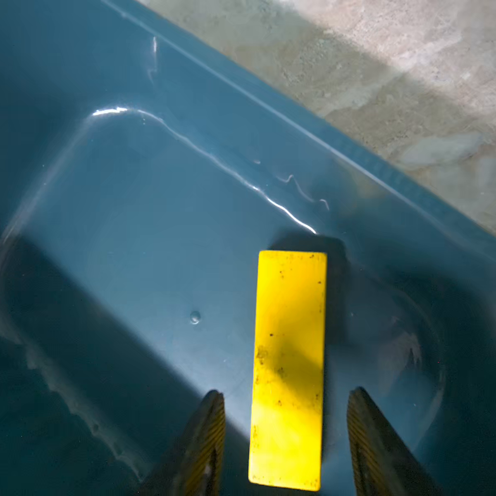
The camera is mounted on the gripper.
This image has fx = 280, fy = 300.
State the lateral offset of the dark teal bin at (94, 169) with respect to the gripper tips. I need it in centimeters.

left: 9.3 centimeters

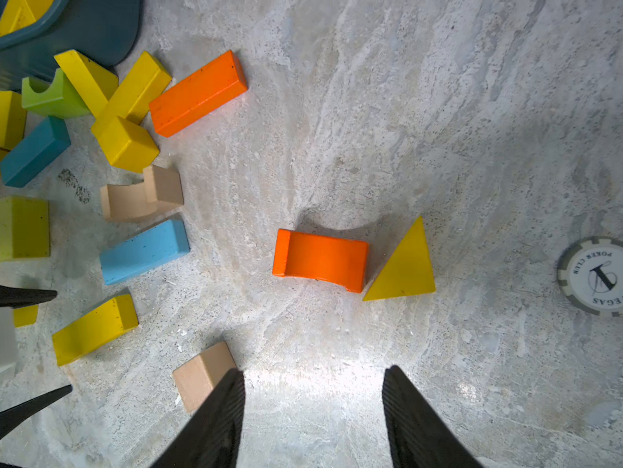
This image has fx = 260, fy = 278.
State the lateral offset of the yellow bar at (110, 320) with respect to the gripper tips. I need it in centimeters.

left: 17.3 centimeters

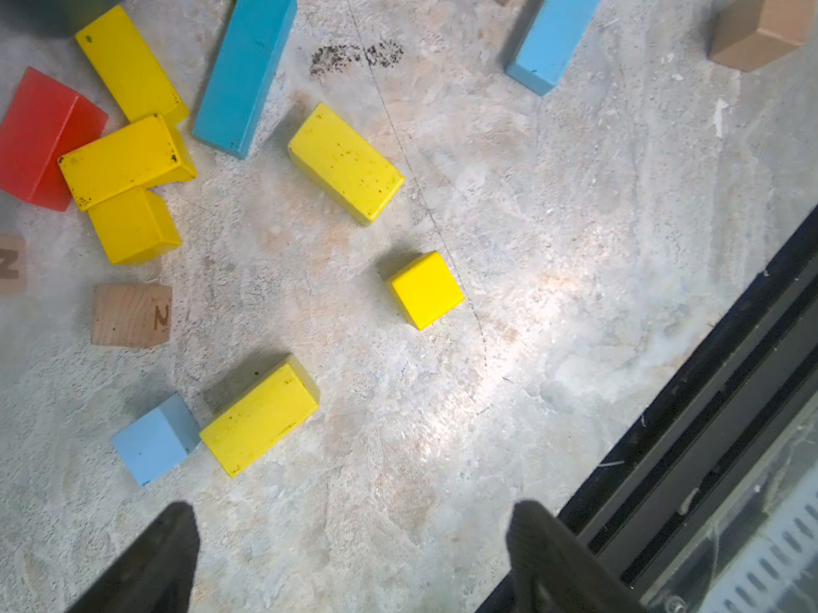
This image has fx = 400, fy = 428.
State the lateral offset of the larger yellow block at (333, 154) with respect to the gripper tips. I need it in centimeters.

left: 1.0 centimeters

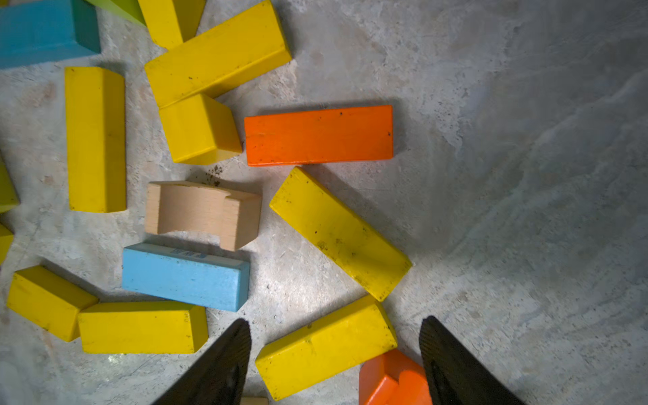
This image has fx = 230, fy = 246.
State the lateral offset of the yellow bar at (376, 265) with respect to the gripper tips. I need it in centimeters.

right: 2.9 centimeters

